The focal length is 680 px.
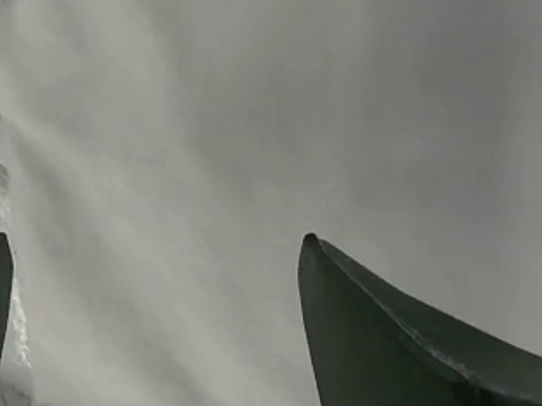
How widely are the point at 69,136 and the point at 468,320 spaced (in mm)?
120

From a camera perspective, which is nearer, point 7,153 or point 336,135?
point 336,135

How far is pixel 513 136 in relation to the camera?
167 mm

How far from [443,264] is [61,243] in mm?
110

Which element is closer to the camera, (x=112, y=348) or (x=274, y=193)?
(x=274, y=193)

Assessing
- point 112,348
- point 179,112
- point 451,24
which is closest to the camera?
point 451,24

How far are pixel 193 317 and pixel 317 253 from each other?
0.228 ft

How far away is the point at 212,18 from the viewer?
0.580 feet

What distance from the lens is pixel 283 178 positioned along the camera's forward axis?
0.596 ft

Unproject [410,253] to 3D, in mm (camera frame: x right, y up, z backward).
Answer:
(34, -13, -178)

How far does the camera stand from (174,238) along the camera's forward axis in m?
0.193

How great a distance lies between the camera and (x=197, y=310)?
19.6 centimetres

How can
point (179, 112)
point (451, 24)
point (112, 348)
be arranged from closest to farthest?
point (451, 24)
point (179, 112)
point (112, 348)

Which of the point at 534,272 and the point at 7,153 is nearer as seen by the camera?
the point at 534,272

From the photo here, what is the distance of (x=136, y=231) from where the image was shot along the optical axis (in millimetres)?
196

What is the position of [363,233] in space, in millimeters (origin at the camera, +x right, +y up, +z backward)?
(23, -7, -180)

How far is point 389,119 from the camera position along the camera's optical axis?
17.2cm

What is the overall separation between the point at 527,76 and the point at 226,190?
0.079 m

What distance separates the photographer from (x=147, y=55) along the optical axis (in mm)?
183

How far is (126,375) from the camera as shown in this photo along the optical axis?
0.207 m

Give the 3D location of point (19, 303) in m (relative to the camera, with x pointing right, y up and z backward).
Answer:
(-0.082, -0.033, -0.211)

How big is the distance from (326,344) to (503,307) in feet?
0.208

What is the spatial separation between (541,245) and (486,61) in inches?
1.79
